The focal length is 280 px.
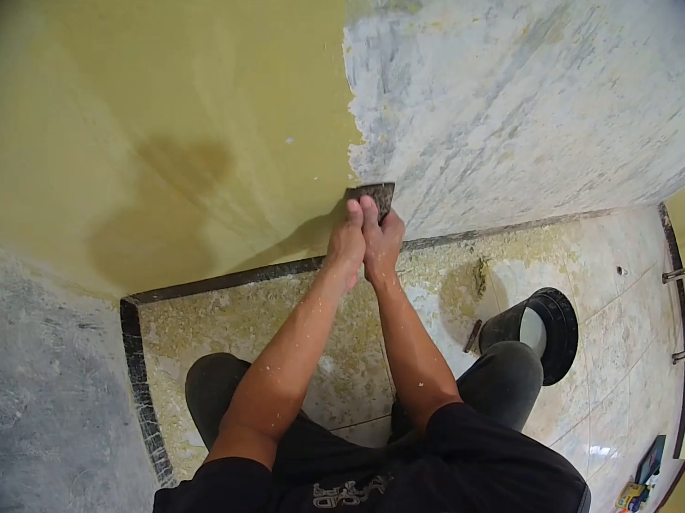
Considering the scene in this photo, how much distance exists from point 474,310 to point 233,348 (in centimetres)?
68.6

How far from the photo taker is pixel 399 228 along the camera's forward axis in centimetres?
40.9

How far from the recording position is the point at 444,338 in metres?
0.73

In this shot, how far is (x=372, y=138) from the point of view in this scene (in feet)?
0.97

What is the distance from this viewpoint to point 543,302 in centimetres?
60.3

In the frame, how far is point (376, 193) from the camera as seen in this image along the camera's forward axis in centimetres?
40.4

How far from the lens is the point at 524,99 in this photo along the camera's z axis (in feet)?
0.81

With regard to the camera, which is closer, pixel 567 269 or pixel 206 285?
pixel 206 285

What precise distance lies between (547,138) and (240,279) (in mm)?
711

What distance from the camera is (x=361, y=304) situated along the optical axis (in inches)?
29.41

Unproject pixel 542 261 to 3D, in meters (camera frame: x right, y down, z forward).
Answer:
(0.719, 0.013, 0.832)

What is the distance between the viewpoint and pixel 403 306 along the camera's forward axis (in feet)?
1.32

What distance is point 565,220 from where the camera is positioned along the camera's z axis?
878mm

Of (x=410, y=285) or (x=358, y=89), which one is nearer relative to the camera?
(x=358, y=89)

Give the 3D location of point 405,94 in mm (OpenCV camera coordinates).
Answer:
(60, -155, 235)

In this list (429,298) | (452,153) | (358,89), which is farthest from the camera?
(429,298)

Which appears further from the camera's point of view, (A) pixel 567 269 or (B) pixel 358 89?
(A) pixel 567 269

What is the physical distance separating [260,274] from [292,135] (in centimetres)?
49.0

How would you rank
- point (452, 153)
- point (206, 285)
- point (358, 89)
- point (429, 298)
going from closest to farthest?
point (358, 89) < point (452, 153) < point (206, 285) < point (429, 298)

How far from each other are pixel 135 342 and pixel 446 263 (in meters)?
0.93

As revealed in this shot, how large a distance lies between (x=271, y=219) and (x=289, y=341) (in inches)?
7.72

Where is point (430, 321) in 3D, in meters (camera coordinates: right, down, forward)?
(0.244, 0.178, 0.743)

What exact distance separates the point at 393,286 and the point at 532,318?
526 mm
